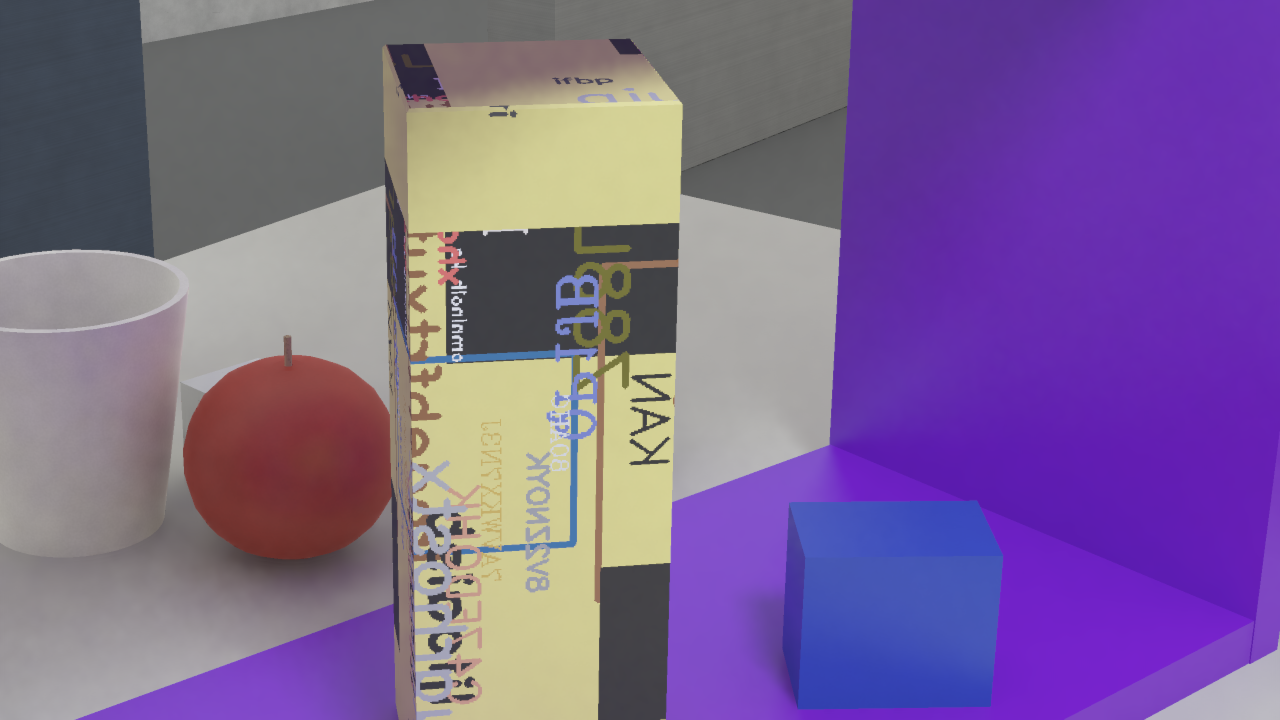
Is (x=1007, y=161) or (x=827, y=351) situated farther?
(x=827, y=351)

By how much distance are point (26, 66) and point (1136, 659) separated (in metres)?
2.223

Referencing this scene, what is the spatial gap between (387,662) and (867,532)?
0.147 meters

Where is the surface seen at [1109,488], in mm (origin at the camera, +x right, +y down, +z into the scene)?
(152, 42, 761)

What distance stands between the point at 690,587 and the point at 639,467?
16.4cm

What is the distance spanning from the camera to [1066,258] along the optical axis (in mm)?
752

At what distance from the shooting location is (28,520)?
78.3 cm

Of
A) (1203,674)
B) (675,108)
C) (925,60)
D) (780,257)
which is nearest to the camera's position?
(675,108)

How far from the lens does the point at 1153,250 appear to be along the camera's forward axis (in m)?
0.726

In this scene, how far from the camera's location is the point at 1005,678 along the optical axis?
692mm

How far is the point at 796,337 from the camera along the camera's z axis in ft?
3.279

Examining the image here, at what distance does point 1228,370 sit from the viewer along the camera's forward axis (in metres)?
0.716

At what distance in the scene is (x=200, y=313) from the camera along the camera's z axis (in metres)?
1.013

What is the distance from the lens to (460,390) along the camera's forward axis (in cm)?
57.0

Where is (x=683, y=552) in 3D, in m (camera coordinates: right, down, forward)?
(0.014, 0.063, 0.768)

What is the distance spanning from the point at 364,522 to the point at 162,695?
0.120m

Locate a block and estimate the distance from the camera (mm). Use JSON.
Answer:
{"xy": [890, 604], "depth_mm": 662}

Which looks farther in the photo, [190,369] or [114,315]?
[190,369]
